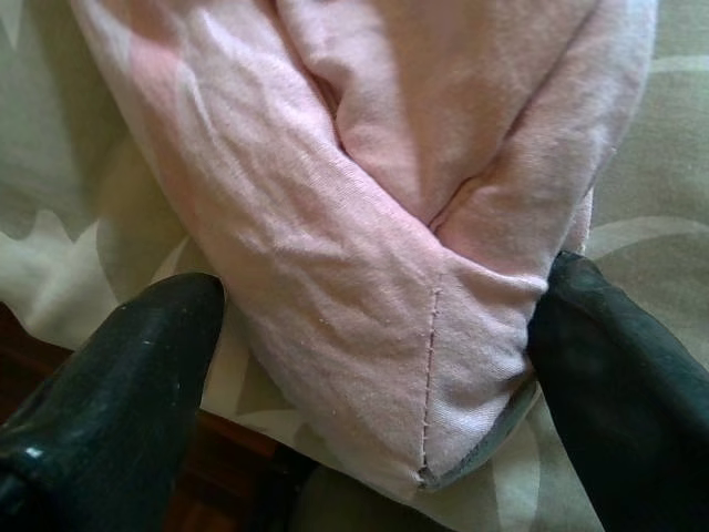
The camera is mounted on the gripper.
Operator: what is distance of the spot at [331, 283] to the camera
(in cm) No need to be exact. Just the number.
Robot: 8
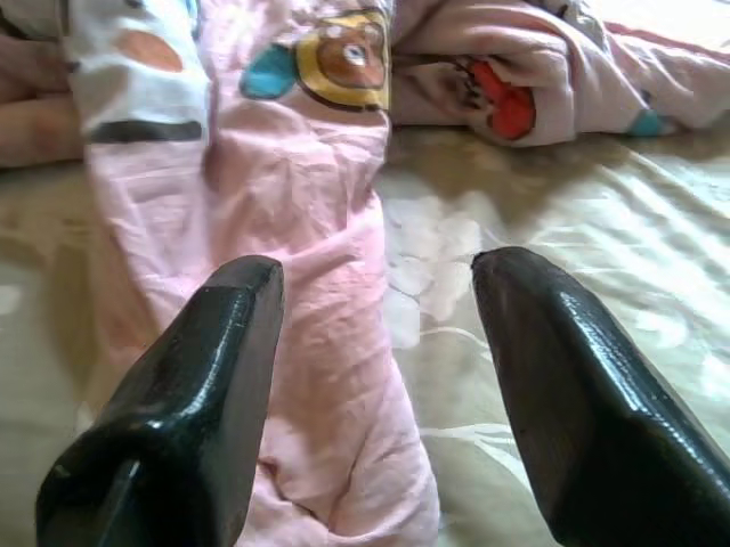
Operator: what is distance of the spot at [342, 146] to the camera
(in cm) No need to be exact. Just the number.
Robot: 23
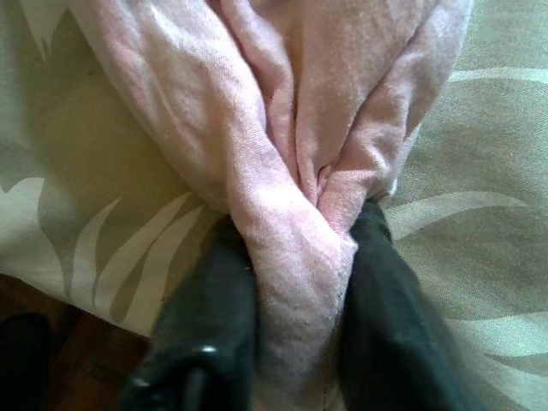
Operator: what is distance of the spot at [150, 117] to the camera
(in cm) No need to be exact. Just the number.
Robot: 8
